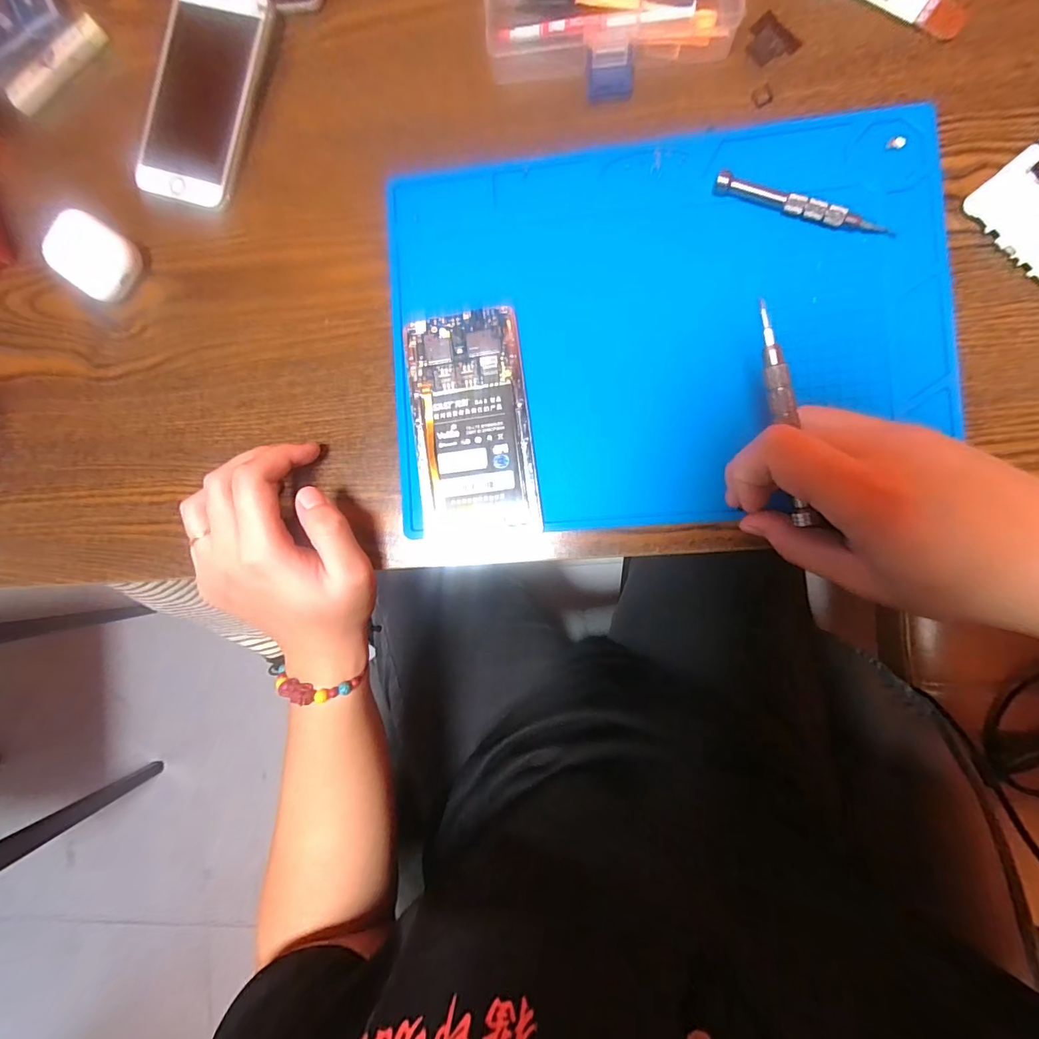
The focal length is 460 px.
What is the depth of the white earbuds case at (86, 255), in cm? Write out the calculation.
Edges: (48, 226), (133, 287)
Physical span across the view ≈ 6.9 cm
Span in pixels = sqrt((133 - 48)^2 + (287 - 226)^2) = 105 px
Distance from the camera = focal length * physical span / span in pixels = 460 * 6.9 / 105 = 30.2 cm
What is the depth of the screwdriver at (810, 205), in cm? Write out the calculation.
Edges: (714, 181), (890, 234)
Physical span across the view ≈ 10.4 cm
Span in pixels = sqrt((890 - 714)^2 + (234 - 181)^2) = 184 px
Distance from the camera = focal length * physical span / span in pixels = 460 * 10.4 / 184 = 26.0 cm
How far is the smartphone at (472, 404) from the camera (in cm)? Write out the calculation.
Edges: (460, 312), (487, 529)
Physical span across the view ≈ 13.4 cm
Span in pixels = sqrt((487 - 460)^2 + (529 - 312)^2) = 219 px
Distance from the camera = focal length * physical span / span in pixels = 460 * 13.4 / 219 = 28.1 cm
